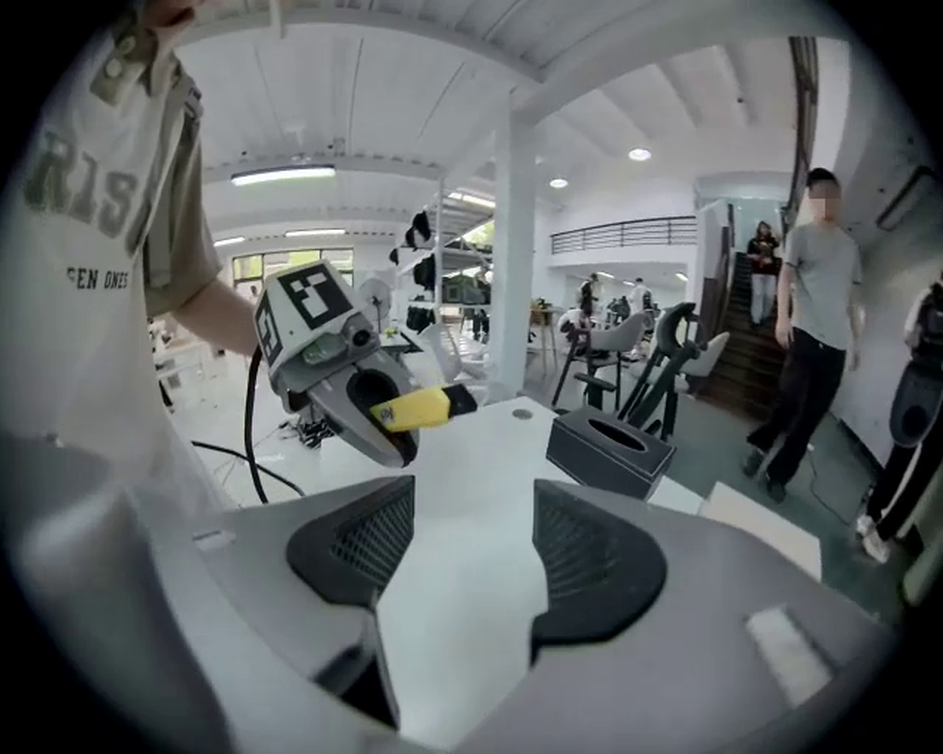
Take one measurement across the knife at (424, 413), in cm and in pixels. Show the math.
Actual size: about 2.7 cm
Endpoints: (419, 389), (428, 428)
Size in the image = sqrt((428 - 419)^2 + (428 - 389)^2) = 40 px
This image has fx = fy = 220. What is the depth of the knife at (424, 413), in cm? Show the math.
Depth = focal length * actual size / size in the image = 220 * 2.7 / 40 = 14.8 cm
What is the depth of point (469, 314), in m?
4.351
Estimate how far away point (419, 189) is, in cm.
292.1
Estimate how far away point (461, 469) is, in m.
0.400
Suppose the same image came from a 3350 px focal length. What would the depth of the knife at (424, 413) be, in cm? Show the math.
Depth = focal length * actual size / size in the image = 3350 * 2.7 / 40 = 226.1 cm
